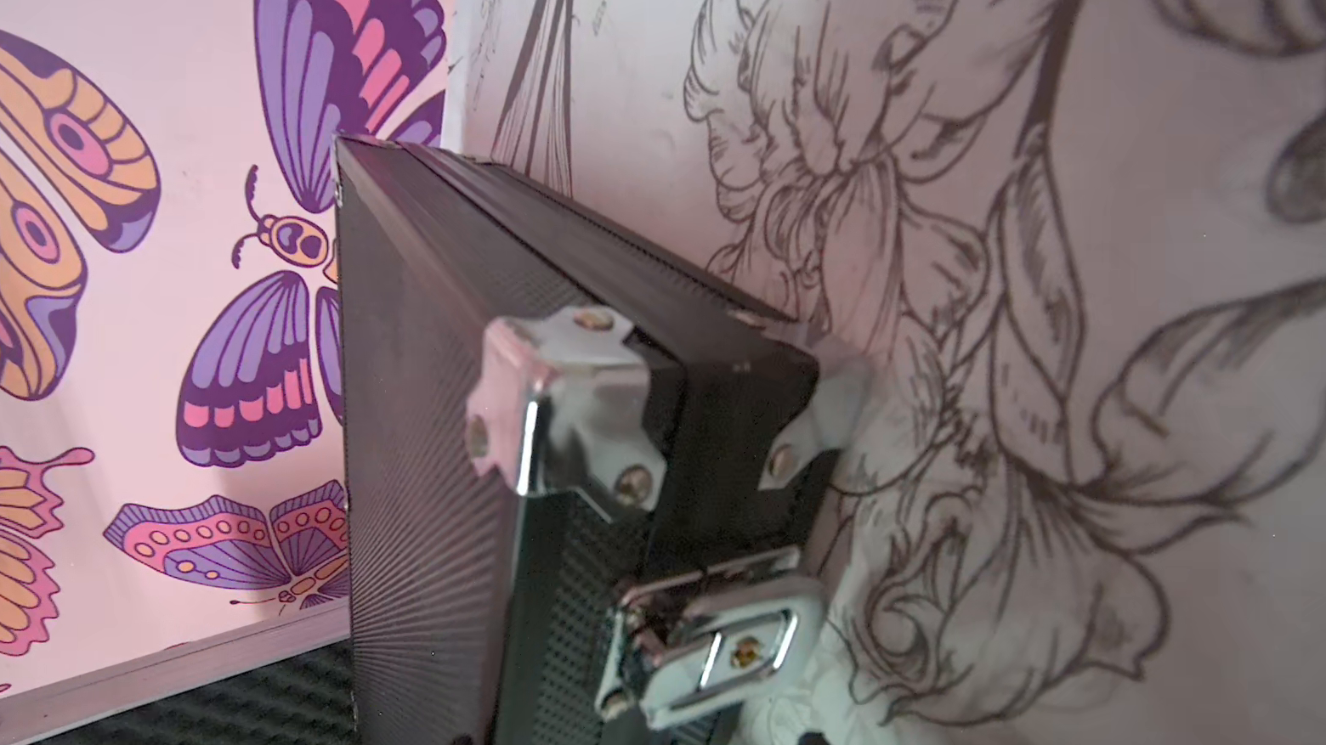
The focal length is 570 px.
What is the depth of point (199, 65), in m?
0.286
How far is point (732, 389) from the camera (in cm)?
8.0
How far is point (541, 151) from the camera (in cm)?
20.7
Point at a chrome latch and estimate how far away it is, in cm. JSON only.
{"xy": [713, 639], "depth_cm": 9.1}
